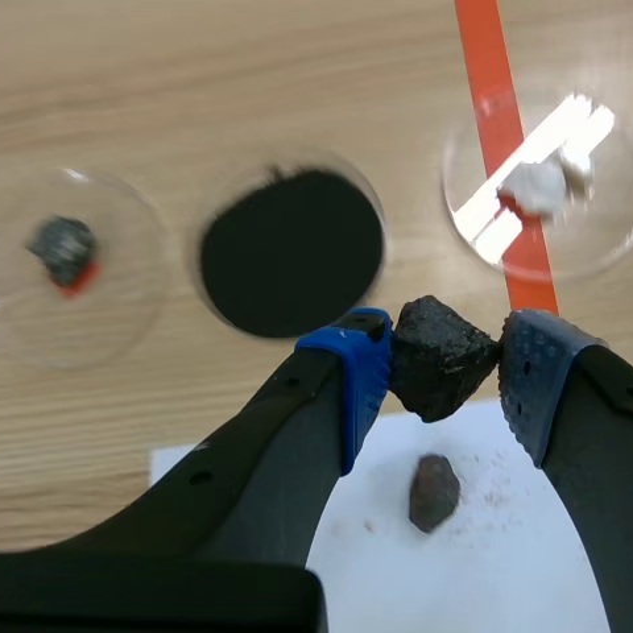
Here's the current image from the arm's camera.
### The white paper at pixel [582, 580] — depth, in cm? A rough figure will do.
21cm

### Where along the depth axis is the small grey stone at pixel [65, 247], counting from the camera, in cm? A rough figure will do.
22cm

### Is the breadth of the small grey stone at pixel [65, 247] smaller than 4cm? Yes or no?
yes

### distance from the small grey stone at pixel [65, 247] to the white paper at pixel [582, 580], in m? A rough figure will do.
0.25m

